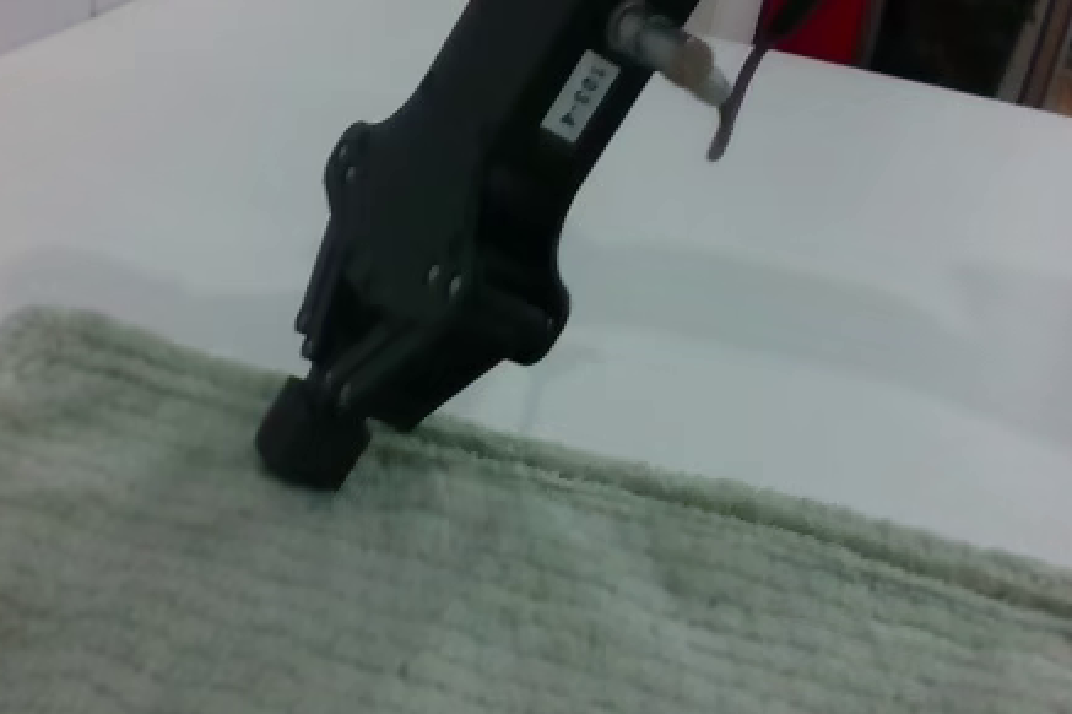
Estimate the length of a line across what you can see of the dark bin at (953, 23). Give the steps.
Real size: about 23.4 cm
Opposite edges: (883, 9), (1019, 39)
Apparent size = sqrt((1019 - 883)^2 + (39 - 9)^2) = 139 px
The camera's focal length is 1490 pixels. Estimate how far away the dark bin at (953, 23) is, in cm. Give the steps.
Distance = focal length * real size / apparent size = 1490 * 23.4 / 139 = 250.8 cm
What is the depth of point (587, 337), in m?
0.425
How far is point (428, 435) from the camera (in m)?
0.356
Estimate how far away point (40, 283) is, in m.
0.411
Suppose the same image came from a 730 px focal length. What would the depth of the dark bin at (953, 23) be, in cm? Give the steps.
Distance = focal length * real size / apparent size = 730 * 23.4 / 139 = 122.9 cm
